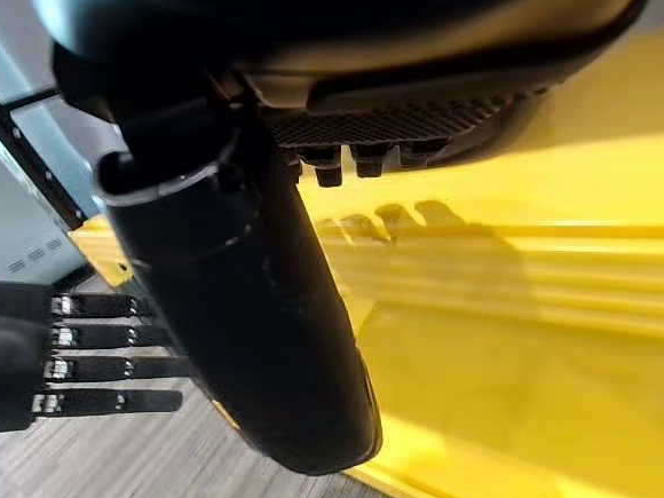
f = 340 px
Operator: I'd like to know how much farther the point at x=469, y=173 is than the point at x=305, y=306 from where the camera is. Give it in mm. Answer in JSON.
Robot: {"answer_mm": 158}
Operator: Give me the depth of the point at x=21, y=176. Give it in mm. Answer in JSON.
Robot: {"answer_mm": 513}
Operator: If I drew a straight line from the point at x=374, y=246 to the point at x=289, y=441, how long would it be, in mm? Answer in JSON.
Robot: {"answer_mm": 136}
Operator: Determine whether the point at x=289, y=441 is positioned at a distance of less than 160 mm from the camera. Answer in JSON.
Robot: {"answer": true}
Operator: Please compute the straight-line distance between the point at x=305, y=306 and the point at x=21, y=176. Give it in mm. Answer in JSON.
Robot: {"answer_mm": 648}
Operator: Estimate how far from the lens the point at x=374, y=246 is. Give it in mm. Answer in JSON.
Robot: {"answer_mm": 194}
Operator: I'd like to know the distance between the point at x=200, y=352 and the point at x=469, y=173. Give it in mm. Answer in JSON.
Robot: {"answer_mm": 203}
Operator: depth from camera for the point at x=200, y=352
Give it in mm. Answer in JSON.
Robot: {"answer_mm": 60}
